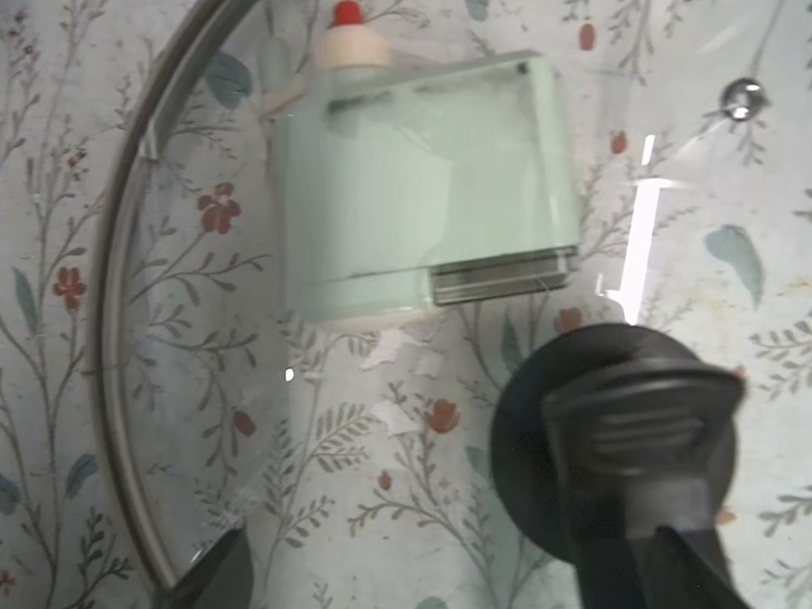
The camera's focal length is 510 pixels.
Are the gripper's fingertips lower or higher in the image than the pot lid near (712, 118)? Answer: In the image, the gripper's fingertips appear lower than the pot lid near (712, 118).
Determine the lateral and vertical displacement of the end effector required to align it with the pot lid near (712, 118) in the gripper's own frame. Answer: To center the pot lid near (712, 118) on the tool axis, the gripper moves 90 mm right and 51 mm up.
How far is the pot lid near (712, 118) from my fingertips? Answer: From the end effector fingertips to the pot lid near (712, 118) it is 153 mm.
